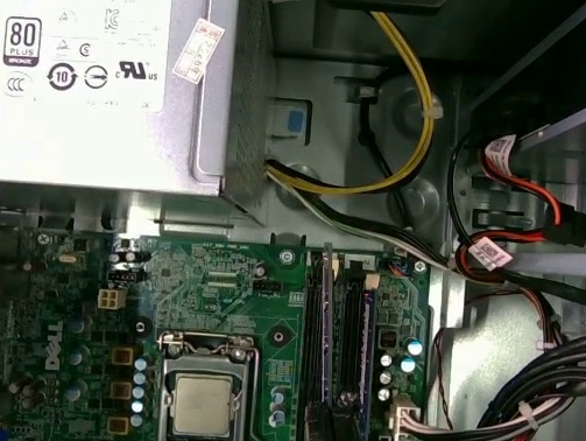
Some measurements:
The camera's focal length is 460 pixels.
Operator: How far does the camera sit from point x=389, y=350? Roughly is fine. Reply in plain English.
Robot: 24cm or so.
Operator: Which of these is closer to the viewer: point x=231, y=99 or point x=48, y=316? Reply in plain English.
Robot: It looks like point x=231, y=99 is nearer.
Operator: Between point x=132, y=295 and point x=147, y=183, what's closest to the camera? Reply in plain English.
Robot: Point x=147, y=183 is closest.
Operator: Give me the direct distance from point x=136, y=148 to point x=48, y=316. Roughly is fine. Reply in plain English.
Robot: It's about 18cm.
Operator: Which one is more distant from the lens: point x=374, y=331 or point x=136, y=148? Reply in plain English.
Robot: It would be point x=374, y=331.
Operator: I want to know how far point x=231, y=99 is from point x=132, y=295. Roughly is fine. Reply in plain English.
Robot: 17cm or so.
